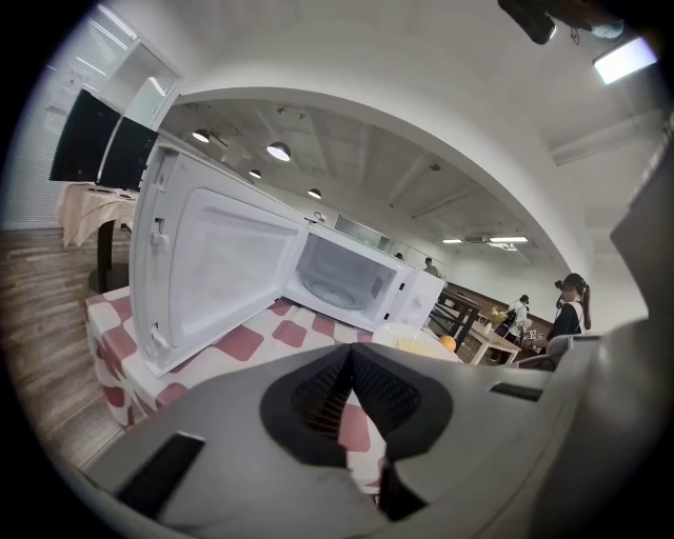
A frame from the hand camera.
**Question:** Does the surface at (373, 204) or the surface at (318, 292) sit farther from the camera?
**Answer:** surface at (373, 204)

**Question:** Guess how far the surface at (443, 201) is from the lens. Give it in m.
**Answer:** 2.99

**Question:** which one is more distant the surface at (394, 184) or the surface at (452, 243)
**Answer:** surface at (452, 243)

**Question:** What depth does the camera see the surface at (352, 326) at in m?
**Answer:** 0.48

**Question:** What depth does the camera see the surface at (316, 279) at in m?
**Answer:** 0.63

